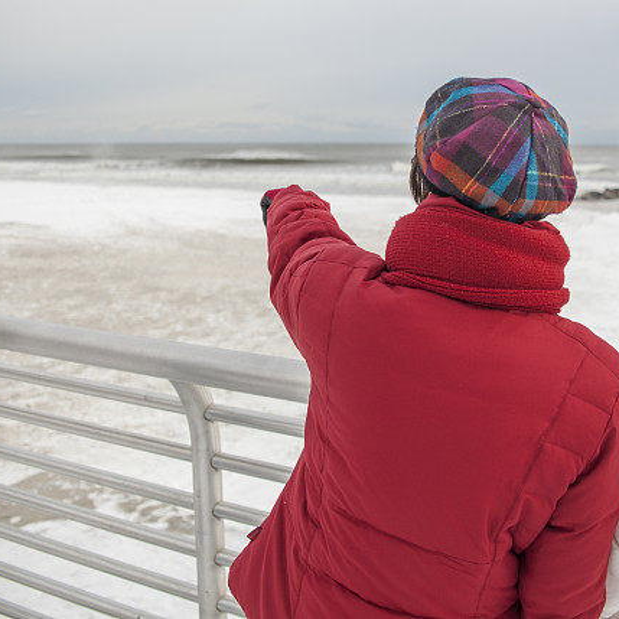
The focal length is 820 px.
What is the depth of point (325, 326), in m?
1.110
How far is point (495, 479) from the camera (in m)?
1.056
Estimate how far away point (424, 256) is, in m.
1.051
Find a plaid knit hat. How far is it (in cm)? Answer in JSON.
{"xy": [497, 149], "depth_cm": 102.8}
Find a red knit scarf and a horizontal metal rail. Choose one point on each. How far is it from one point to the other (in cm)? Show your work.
Red knit scarf: pixel (478, 257), depth ≈ 102.4 cm
Horizontal metal rail: pixel (33, 461), depth ≈ 199.1 cm
Gap in the image plane ≈ 110.3 cm
Depth gap = 199.1 − 102.4 = 96.7 cm
Distance = √(gap in the image plane² + depth gap²) = √(110.3² + 96.7²) = 146.7 cm
